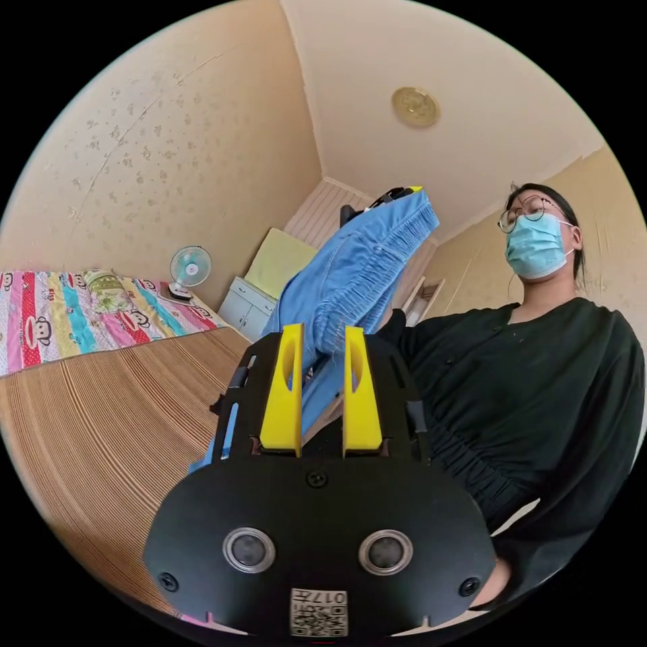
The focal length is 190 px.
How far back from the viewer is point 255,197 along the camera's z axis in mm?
1865

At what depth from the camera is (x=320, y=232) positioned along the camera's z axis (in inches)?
114.66

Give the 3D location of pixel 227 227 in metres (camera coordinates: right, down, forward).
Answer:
(-1.144, -1.173, 1.792)

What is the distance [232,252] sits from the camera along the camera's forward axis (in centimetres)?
211.7

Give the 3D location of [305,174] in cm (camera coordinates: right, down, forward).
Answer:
(-34.4, -242.0, 233.0)

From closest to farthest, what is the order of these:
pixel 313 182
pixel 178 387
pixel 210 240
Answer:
pixel 178 387, pixel 210 240, pixel 313 182

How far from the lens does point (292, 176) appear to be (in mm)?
2136

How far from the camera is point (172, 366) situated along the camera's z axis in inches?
30.36

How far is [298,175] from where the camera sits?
2216mm

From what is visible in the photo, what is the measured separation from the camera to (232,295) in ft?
8.215

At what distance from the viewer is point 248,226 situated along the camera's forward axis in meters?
2.091

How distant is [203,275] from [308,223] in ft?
6.825

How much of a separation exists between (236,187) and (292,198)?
1.180 meters

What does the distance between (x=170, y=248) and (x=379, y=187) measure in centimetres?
297.8

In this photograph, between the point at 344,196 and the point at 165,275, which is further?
the point at 344,196

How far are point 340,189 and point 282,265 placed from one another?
5.795 feet

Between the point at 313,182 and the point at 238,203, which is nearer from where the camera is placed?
the point at 238,203
